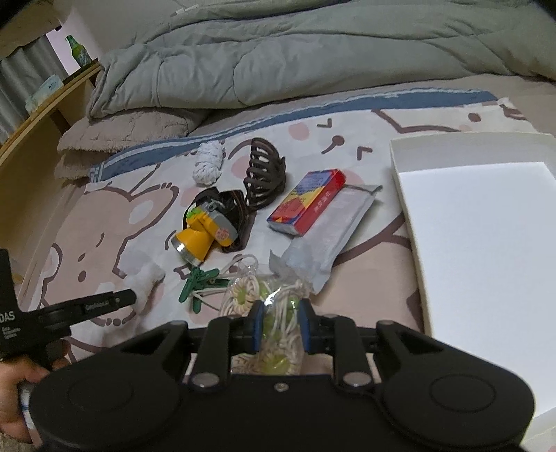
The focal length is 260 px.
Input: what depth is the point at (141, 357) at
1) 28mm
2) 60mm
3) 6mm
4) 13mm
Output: 2) 60mm
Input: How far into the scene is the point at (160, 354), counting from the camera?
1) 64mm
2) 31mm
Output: 1) 64mm
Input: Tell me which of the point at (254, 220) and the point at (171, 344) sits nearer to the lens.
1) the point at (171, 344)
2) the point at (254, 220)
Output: 1) the point at (171, 344)
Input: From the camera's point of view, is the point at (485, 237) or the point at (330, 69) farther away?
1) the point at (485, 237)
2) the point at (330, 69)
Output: 2) the point at (330, 69)
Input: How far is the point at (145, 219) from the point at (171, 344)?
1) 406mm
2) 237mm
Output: 1) 406mm
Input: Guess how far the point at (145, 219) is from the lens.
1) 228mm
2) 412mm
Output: 2) 412mm
